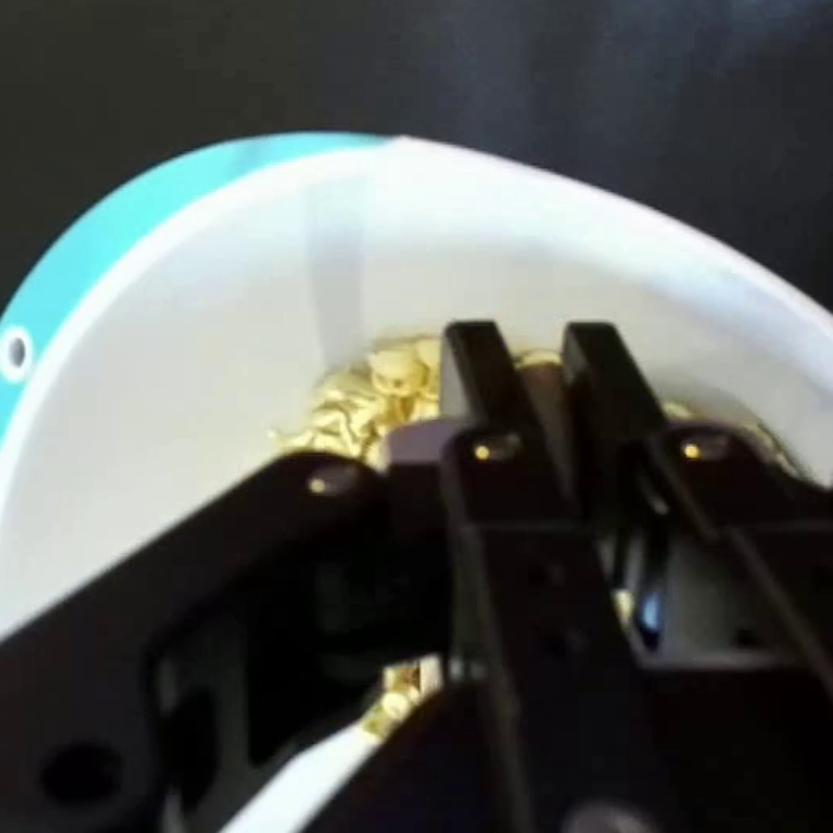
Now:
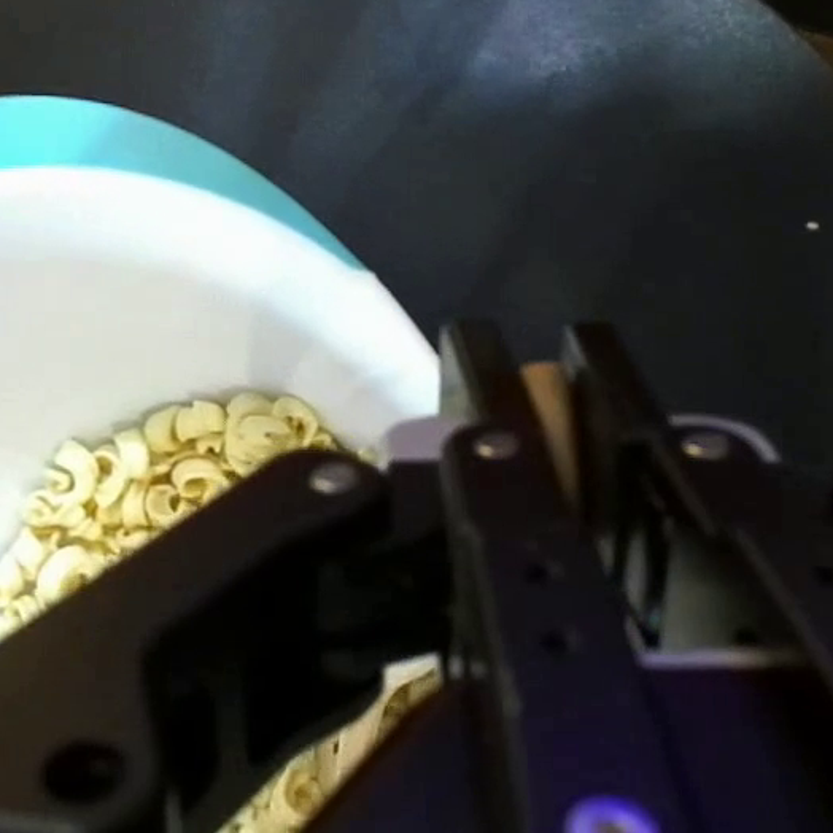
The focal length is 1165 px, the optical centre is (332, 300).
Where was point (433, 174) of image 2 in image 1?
[713, 112]
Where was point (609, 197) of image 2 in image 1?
out of view
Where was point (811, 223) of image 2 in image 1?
out of view
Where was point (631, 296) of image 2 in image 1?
out of view
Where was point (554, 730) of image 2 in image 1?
on the gripper
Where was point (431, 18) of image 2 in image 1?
out of view
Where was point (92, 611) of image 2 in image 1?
on the gripper
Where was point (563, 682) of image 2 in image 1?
on the gripper
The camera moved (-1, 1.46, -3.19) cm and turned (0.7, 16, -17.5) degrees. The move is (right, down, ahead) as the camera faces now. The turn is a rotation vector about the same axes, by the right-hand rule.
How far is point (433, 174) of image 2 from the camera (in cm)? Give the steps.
Same point in image 1: (713, 112)
Lens distortion: small
With the camera's turn undone = (713, 112) rotated by (-0.7, -16, 17.5) degrees = (413, 205)
Shift in y = 205 - 174 = 31 px
Pixels from centre = 205 - 300 = -95 px
Depth = (focal length * move down - pixels from centre * move ahead) / shift = (1165 * 1.46 - (-95) * (-3.19)) / 31 = (1700.9 - 303.05) / 31 = 1397.85 / 31 = 45.1 cm
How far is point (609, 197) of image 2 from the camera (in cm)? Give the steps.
Same point in image 1: out of view, so can't triangulate
Estimated depth ≈ 43.1 cm
